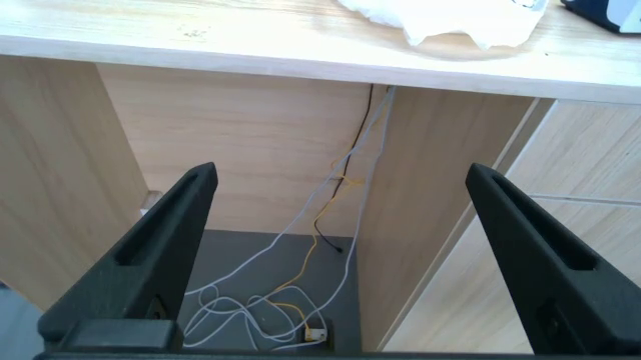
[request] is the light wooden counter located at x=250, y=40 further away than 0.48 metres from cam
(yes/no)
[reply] no
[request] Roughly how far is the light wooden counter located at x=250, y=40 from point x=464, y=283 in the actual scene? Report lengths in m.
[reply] It comes to 0.500 metres.
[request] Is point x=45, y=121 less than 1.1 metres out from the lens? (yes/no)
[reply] yes
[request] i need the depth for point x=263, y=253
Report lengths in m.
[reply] It's roughly 1.283 metres from the lens.
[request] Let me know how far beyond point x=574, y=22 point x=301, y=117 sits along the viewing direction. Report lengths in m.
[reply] Estimated 0.540 metres.
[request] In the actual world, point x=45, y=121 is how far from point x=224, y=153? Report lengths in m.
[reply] Looks like 0.443 metres.
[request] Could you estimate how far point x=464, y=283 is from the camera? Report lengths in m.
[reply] Maybe 0.574 metres.
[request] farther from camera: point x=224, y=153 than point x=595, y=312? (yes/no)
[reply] yes
